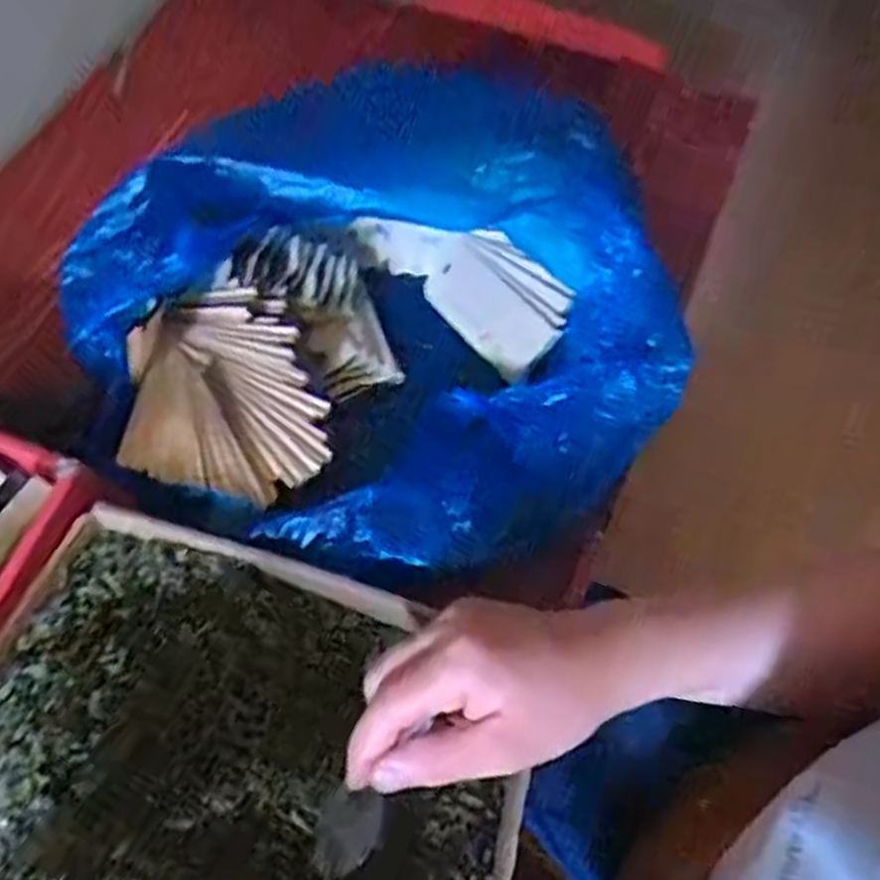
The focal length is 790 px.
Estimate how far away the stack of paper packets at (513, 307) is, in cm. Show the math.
Edges: (448, 250), (554, 344)
Real size: about 10.5 cm
Size in the image = sqrt((554 - 448)^2 + (344 - 250)^2) = 142 px
Depth = focal length * real size / size in the image = 790 * 10.5 / 142 = 58.4 cm
